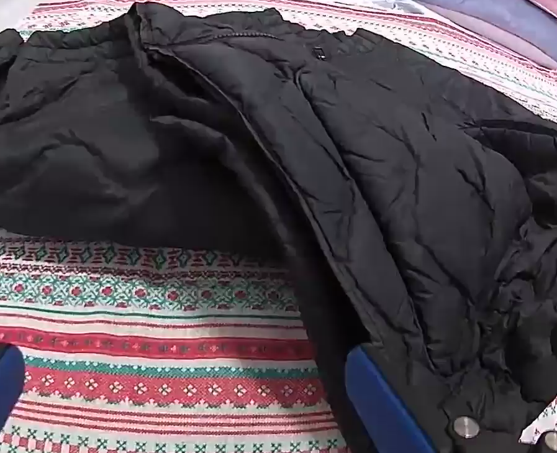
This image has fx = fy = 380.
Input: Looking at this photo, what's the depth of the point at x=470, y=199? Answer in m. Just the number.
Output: 0.19
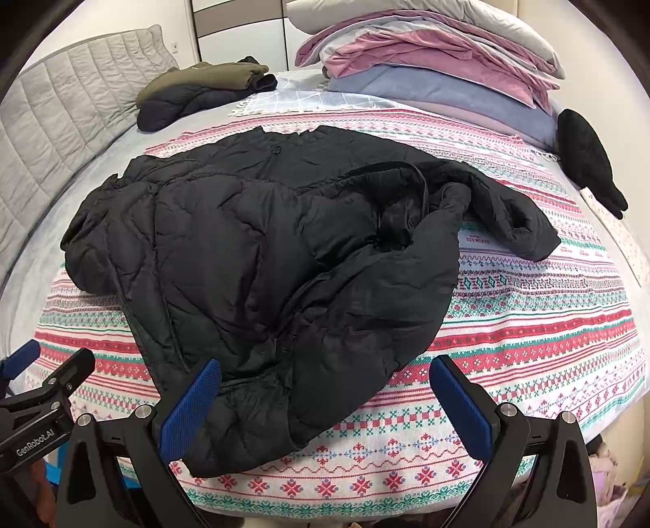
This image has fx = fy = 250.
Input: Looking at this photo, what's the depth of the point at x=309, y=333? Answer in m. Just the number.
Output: 0.16
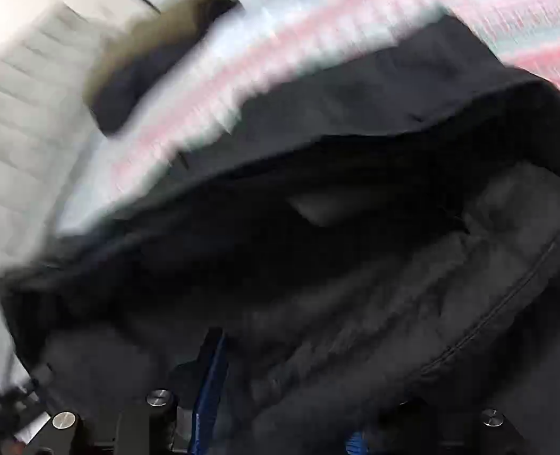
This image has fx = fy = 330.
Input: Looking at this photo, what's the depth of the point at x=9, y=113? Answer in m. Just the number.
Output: 0.78
